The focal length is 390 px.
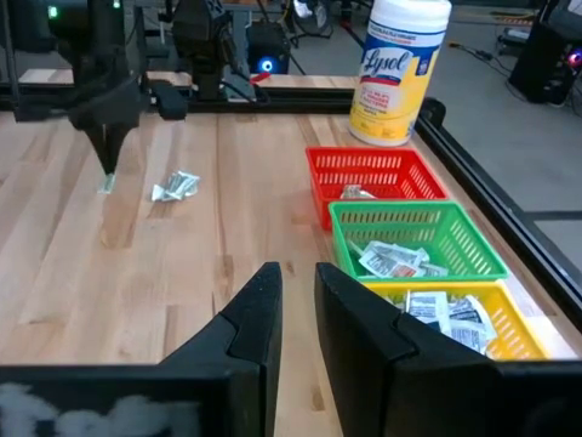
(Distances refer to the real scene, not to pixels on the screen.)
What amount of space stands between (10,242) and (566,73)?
392.8cm

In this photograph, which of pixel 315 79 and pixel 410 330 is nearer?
pixel 410 330

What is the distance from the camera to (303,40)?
11.896ft

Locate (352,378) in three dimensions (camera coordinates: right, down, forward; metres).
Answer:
(0.012, 0.031, 0.076)

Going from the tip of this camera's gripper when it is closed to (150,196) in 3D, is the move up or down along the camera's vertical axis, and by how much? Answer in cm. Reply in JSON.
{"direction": "up", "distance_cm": 4.7}

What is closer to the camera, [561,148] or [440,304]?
[440,304]

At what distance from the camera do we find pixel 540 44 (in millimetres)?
3258

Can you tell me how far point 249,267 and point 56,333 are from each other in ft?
0.625

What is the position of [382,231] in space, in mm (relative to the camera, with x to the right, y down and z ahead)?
(105, 15, 462)

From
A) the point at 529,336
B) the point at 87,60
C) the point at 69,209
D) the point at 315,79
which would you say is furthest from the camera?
the point at 315,79

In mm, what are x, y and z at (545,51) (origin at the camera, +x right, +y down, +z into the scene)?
(2014, -1324, 3212)

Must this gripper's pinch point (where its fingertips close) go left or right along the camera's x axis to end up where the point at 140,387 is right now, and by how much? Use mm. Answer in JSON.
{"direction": "left", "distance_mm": 18}

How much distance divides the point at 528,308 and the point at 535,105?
3.549 metres

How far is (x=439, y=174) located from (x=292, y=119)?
262 millimetres

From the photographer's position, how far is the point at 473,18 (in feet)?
16.691

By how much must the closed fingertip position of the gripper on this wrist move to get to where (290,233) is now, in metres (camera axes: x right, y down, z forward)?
(-0.006, -0.001, 0.362)

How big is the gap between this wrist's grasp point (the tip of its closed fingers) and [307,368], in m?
0.258

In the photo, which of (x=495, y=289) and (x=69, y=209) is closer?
(x=495, y=289)

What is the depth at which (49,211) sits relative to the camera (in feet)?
1.486

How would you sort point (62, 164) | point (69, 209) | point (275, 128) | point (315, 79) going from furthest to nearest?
point (315, 79) > point (275, 128) > point (62, 164) > point (69, 209)

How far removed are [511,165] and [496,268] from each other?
8.054 ft

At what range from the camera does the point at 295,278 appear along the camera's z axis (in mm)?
419

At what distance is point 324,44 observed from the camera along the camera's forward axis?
3.586 m

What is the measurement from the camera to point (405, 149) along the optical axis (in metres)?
0.537

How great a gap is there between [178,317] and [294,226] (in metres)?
0.180

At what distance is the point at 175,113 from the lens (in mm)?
464

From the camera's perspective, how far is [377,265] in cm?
42.4
